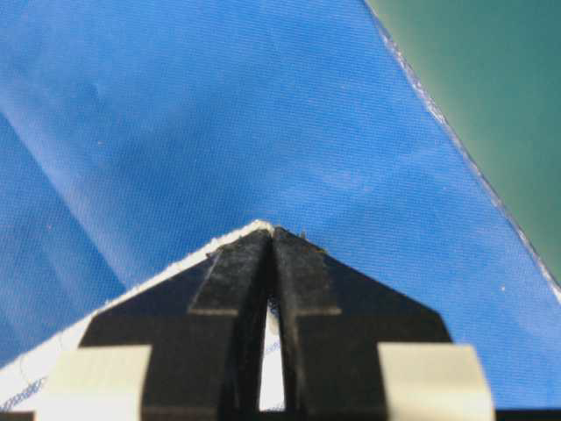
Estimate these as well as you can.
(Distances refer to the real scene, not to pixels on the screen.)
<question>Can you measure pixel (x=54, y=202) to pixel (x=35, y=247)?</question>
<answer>Roughly 0.021 m.</answer>
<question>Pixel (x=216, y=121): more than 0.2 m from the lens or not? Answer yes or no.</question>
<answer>Yes.</answer>
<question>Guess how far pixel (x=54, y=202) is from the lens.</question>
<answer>Roughly 0.250 m.</answer>
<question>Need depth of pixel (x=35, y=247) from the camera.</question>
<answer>Roughly 0.247 m.</answer>
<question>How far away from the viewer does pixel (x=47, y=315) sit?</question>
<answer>Roughly 0.245 m.</answer>
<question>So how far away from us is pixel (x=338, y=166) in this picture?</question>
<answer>Roughly 0.271 m.</answer>
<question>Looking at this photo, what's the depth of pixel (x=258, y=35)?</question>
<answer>Roughly 0.271 m.</answer>
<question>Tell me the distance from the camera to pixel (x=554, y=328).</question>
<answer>Roughly 0.278 m.</answer>
